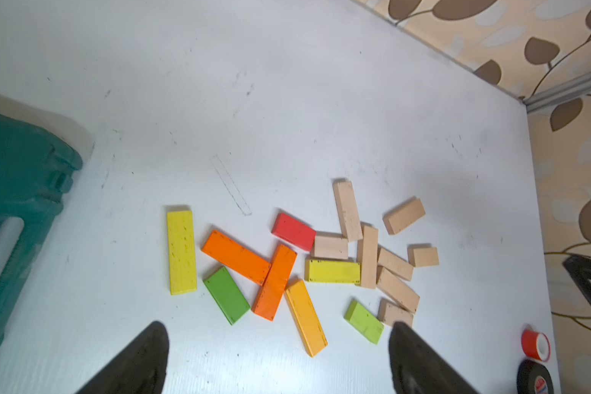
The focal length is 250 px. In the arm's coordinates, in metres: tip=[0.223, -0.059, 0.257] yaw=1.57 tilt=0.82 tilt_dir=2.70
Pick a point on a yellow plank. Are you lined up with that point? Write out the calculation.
Yellow plank: at (180, 227)
Spot straight below the gripper: (197, 286)
Offset right in the image ≈ -0.024 m
Offset up in the image ≈ 0.063 m
Image right, in the arm's axes = (cos(yaw), sin(yaw)) = (cos(1.57), sin(1.57)) = (0.001, 1.000)
Image up, in the arm's axes = (-sin(yaw), cos(yaw)) = (-1.000, 0.001)
Move = offset right × image right + offset up × image up = -0.024 × (0.001, 1.000) + 0.063 × (-1.000, 0.001) = (-0.063, -0.024) m
Goal = tip + move = (0.223, -0.059) + (-0.063, -0.024) = (0.160, -0.083) m
Distance to move = √((-0.063)² + (-0.024)²) = 0.067 m
Lined up (within 0.02 m)? 0.067 ≥ 0.02, so no
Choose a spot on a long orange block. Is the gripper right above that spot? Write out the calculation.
Long orange block: at (269, 297)
Spot straight below the gripper: (197, 286)
Offset right in the image ≈ 0.090 m
Offset up in the image ≈ -0.016 m
Image right, in the arm's axes = (cos(yaw), sin(yaw)) = (cos(1.57), sin(1.57)) = (0.001, 1.000)
Image up, in the arm's axes = (-sin(yaw), cos(yaw)) = (-1.000, 0.001)
Move = offset right × image right + offset up × image up = 0.090 × (0.001, 1.000) + (-0.016) × (-1.000, 0.001) = (0.016, 0.090) m
Goal = tip + move = (0.223, -0.059) + (0.016, 0.090) = (0.239, 0.031) m
Distance to move = √(0.016² + 0.090²) = 0.091 m
Lined up (within 0.02 m)? 0.091 ≥ 0.02, so no
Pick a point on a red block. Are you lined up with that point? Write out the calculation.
Red block: at (292, 231)
Spot straight below the gripper: (197, 286)
Offset right in the image ≈ 0.121 m
Offset up in the image ≈ 0.065 m
Image right, in the arm's axes = (cos(yaw), sin(yaw)) = (cos(1.57), sin(1.57)) = (0.001, 1.000)
Image up, in the arm's axes = (-sin(yaw), cos(yaw)) = (-1.000, 0.001)
Move = offset right × image right + offset up × image up = 0.121 × (0.001, 1.000) + 0.065 × (-1.000, 0.001) = (-0.065, 0.121) m
Goal = tip + move = (0.223, -0.059) + (-0.065, 0.121) = (0.158, 0.062) m
Distance to move = √((-0.065)² + 0.121²) = 0.137 m
Lined up (within 0.02 m)? 0.137 ≥ 0.02, so no
